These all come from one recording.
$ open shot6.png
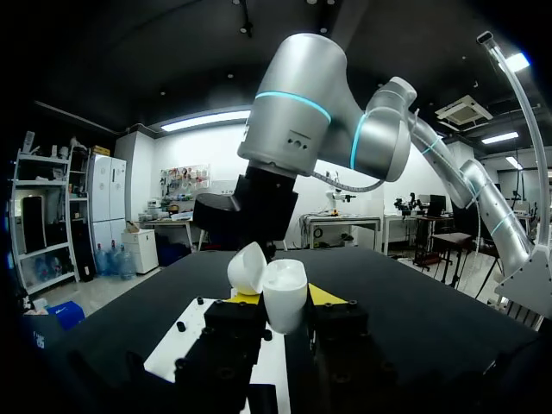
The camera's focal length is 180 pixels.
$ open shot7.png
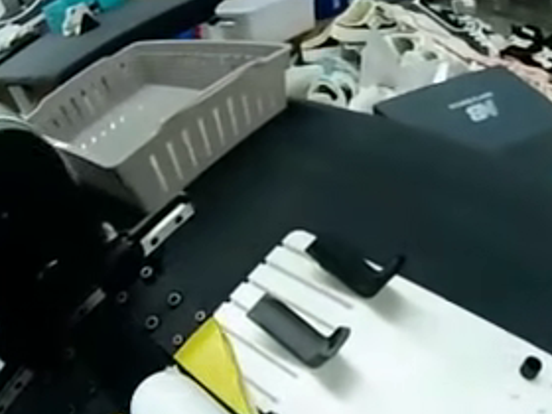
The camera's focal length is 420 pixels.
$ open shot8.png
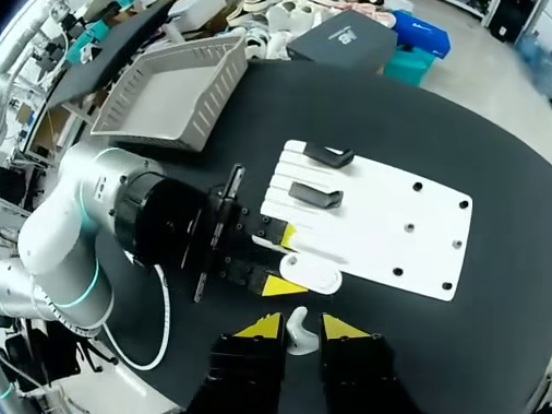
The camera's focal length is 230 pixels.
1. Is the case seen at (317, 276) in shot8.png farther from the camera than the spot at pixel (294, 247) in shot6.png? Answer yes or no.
no
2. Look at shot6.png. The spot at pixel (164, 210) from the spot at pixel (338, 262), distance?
3.34 m
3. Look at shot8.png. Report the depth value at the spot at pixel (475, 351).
0.20 m
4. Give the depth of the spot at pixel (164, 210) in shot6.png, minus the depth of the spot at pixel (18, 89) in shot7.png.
1.01 m
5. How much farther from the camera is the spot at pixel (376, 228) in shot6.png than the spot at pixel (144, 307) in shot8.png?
1.97 m
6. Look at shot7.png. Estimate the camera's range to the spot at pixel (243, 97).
0.44 m
